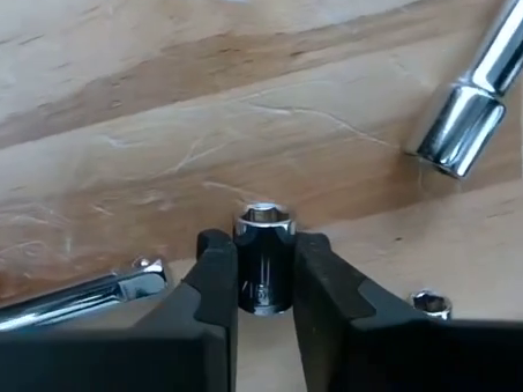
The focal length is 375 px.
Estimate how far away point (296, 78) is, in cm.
8.9
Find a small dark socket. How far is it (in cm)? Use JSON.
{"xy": [264, 253], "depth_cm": 9.3}
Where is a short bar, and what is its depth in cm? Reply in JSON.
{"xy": [40, 312], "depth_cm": 9.7}
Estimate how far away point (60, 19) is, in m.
0.084
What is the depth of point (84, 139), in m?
0.092
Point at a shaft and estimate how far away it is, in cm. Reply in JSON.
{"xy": [462, 127], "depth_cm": 8.8}
